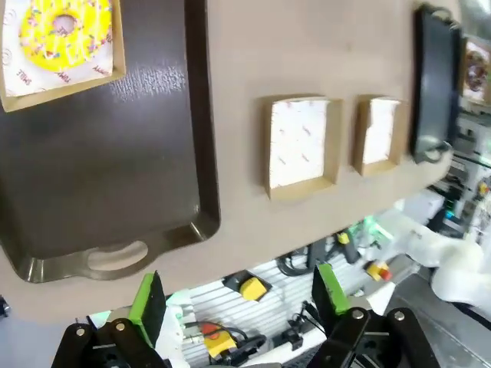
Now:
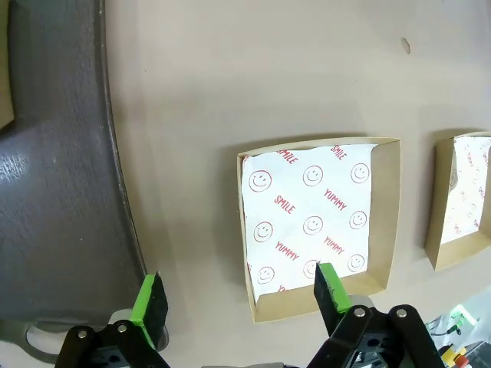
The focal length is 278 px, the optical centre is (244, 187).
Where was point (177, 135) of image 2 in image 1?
[232, 90]
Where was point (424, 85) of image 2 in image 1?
[357, 69]
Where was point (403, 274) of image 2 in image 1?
[342, 181]
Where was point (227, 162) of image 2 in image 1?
[257, 107]
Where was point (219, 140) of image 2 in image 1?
[254, 94]
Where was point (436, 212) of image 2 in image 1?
[361, 142]
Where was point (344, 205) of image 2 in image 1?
[310, 134]
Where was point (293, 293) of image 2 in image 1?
[285, 188]
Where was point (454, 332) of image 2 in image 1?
[375, 247]
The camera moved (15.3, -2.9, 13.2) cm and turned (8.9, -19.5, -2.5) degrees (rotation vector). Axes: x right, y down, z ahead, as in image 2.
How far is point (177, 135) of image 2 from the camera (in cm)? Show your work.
Match in image 1: (232, 90)
Lens distortion: small
Corrected for the turn = (232, 90) rotated by (-8.9, 19.5, 2.5) degrees = (331, 135)
Parallax in x = 331 − 177 = 154 px
Pixels from centre = 331 − 244 = 87 px
Depth = (focal length × move right − pixels from centre × move ahead) / parallax = (278 × 15.3 − 87 × 13.2) / 154 = (4253.4 − 1148.4) / 154 = 3105 / 154 = 20.2 cm
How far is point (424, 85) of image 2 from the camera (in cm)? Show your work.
Match in image 1: (357, 69)
Lens distortion: too large to triangulate
Estimated depth ≈ 21.7 cm
